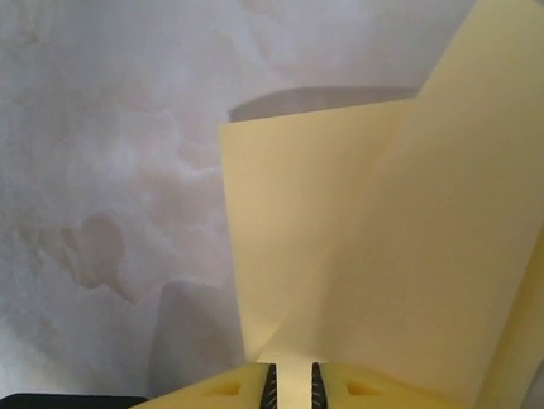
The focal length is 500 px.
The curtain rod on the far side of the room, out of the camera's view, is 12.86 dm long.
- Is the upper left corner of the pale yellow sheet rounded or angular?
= Angular
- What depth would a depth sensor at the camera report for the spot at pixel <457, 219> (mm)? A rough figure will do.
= 82
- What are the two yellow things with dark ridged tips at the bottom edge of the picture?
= Gripper fingers
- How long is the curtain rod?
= 12.86 dm
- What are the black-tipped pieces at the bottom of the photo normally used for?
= Gripping and picking things up
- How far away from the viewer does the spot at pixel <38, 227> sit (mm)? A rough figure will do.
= 192
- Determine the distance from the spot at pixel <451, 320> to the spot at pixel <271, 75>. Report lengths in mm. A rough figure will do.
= 60
